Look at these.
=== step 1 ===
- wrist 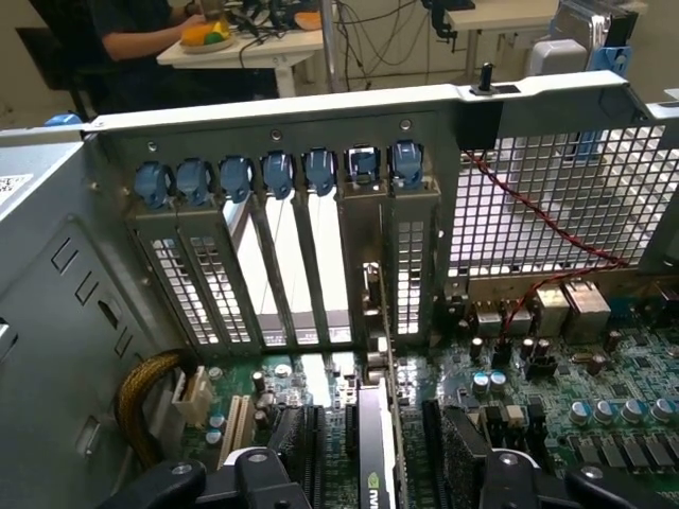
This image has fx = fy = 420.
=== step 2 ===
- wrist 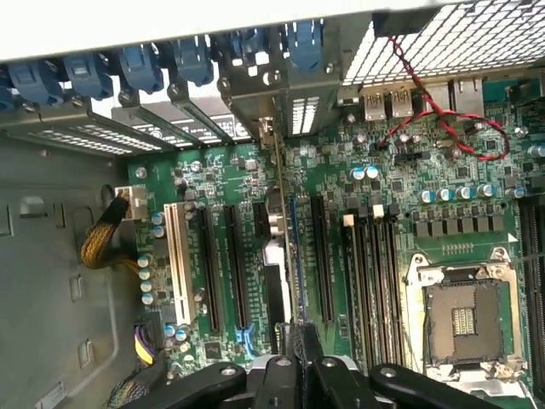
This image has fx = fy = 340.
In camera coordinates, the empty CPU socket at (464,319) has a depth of 23.6 cm.
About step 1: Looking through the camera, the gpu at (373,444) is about 14.1 cm away.
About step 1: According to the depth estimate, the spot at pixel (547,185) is 20.8 cm from the camera.
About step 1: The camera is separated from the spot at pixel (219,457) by 21.3 cm.
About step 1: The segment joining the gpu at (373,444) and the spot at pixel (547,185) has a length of 15.3 cm.
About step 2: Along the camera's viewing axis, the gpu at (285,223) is 17.0 cm out.
